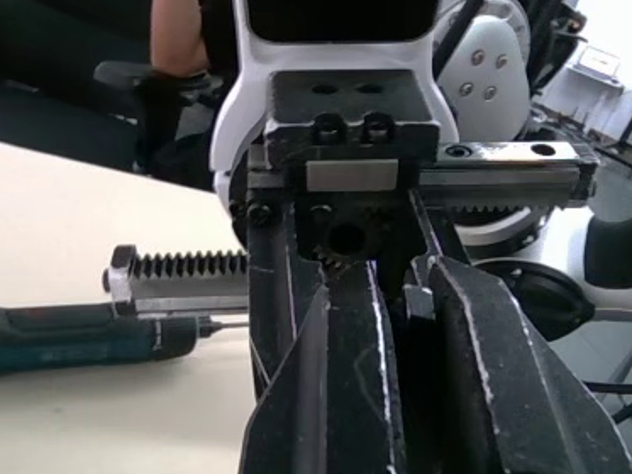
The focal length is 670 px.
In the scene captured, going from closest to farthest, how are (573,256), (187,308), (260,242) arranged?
(260,242) → (187,308) → (573,256)

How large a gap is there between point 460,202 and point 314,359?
0.086 metres

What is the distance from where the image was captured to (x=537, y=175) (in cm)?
14.4

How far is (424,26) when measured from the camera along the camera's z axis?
141 millimetres

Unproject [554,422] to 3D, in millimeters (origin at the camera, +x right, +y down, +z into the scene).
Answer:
(22, 17, 61)

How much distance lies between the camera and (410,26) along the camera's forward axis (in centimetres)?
14.1

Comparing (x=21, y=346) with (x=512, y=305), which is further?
(x=21, y=346)

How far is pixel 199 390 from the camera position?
41.1cm

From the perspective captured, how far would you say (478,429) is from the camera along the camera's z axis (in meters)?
0.063

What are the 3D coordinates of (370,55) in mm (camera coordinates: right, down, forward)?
(12, -40, 147)

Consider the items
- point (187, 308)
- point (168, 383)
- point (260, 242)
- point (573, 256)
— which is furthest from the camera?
point (168, 383)

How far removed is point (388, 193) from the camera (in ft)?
0.451

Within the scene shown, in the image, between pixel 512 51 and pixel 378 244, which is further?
pixel 512 51

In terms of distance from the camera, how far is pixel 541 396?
0.208ft

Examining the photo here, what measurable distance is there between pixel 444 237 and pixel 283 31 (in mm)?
55

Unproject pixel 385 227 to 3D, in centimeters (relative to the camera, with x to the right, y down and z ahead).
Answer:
(1.5, -0.2, 14.2)

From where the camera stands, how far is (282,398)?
65 mm

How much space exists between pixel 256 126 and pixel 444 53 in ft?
0.262

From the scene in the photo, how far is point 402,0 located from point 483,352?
0.090 meters

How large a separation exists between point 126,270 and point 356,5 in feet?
0.265

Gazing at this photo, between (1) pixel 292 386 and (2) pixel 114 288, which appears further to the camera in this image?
(2) pixel 114 288

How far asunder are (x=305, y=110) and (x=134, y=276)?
2.40 inches

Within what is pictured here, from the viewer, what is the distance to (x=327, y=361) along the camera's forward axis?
2.58 inches
